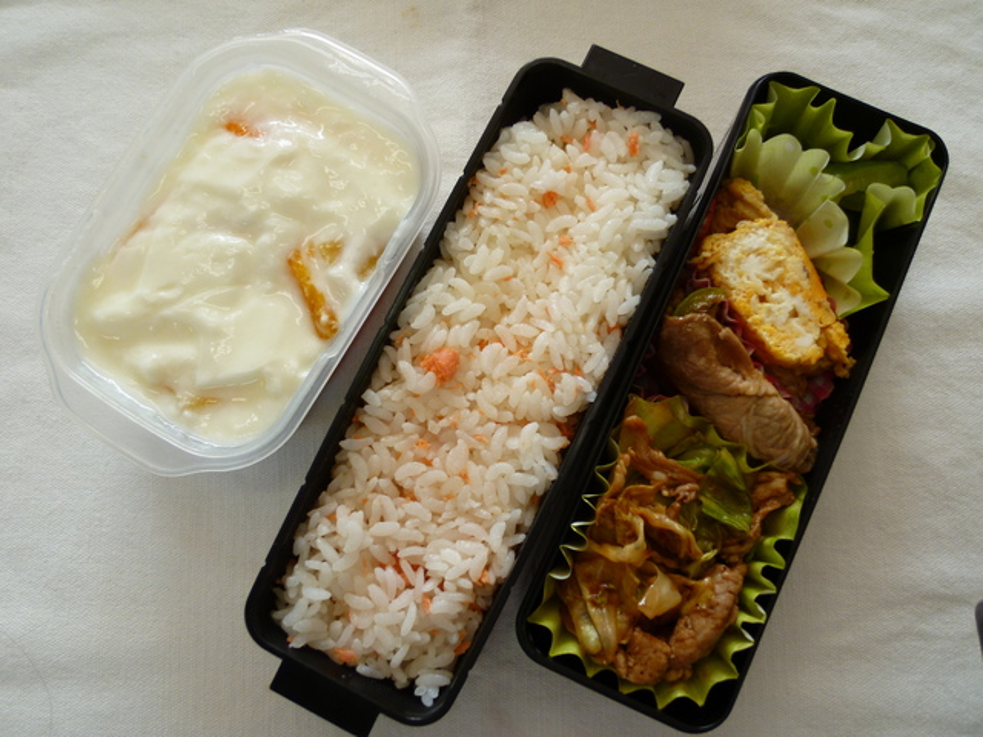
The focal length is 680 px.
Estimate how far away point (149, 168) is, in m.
0.21
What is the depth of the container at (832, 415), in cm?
22.9
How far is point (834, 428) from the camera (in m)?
0.21
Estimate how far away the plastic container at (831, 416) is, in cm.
22.9
